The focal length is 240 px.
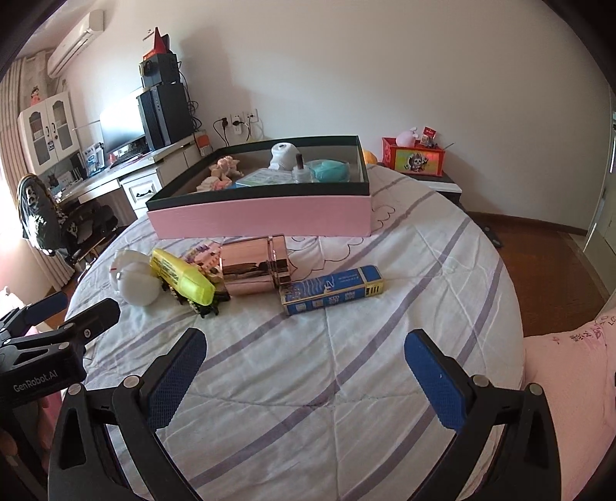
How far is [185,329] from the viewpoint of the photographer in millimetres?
174

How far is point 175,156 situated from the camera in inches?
40.78

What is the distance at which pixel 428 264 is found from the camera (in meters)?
0.20

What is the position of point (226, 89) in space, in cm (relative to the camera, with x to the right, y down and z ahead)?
(-46.5, -105.1, 109.3)

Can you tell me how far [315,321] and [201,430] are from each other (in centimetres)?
11.2

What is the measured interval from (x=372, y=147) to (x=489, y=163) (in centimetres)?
88.0

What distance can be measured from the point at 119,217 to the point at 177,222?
7.645 ft

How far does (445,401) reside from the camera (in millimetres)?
63

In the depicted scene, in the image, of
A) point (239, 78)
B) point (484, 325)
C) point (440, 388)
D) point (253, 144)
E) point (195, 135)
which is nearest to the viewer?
point (440, 388)

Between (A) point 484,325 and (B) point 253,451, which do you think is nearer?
(B) point 253,451

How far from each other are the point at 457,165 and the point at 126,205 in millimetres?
2755

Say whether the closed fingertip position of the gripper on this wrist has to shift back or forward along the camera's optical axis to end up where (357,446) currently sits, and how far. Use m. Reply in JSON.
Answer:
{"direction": "back", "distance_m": 0.031}

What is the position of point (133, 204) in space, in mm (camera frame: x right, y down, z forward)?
(-949, -332, 1048)

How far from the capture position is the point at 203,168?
38.4cm

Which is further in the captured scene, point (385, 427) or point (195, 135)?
point (195, 135)

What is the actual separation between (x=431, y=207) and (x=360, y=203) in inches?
4.84

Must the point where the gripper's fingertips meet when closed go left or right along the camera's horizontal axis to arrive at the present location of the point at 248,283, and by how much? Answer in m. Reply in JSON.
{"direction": "left", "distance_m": 0.044}

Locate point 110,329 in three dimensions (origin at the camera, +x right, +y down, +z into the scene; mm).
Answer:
(-193, 65, 173)

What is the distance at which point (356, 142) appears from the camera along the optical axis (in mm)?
382

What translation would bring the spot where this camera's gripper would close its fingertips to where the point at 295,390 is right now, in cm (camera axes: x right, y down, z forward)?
(-0.6, 4.1, 0.2)

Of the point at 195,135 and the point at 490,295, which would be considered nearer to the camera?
the point at 490,295

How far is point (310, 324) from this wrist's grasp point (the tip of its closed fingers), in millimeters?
41

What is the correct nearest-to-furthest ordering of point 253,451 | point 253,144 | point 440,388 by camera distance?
point 440,388 → point 253,451 → point 253,144

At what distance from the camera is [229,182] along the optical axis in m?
0.35

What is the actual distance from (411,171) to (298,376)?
1.29 m

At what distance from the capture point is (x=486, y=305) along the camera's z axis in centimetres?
15.1

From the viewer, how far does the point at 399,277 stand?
190mm
